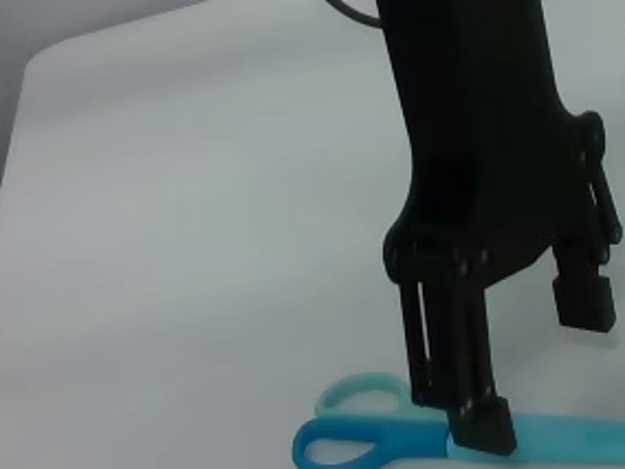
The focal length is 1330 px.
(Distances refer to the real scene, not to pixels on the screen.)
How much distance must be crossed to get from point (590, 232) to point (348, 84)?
28.9cm

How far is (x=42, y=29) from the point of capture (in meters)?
0.838

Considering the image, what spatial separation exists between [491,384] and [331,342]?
0.409 feet

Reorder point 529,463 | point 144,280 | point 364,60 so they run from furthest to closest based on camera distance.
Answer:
1. point 364,60
2. point 144,280
3. point 529,463

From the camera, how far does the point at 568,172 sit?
387 millimetres

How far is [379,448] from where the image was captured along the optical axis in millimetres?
444

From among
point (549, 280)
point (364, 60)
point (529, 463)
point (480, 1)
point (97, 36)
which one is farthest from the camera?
point (97, 36)

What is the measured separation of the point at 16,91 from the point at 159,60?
0.125 m

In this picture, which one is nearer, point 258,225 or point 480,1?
point 480,1

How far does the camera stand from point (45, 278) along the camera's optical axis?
0.604m

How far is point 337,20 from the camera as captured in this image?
75.6 cm

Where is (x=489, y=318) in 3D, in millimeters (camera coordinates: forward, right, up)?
(493, 66, -31)

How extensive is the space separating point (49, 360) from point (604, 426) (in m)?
0.235

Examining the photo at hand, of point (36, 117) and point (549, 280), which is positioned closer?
point (549, 280)

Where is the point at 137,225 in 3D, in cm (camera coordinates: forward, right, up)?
(62.2, -7.9, 0.4)

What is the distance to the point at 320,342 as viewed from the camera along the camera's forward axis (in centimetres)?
51.0

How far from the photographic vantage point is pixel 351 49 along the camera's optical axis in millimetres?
722

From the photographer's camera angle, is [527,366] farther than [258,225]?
No

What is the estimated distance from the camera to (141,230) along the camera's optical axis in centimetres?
61.7

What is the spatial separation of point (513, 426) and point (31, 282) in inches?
10.20

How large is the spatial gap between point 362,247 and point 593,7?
221 mm

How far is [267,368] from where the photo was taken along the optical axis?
506 mm

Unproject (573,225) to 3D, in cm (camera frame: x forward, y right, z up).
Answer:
(40.4, 8.0, 0.3)
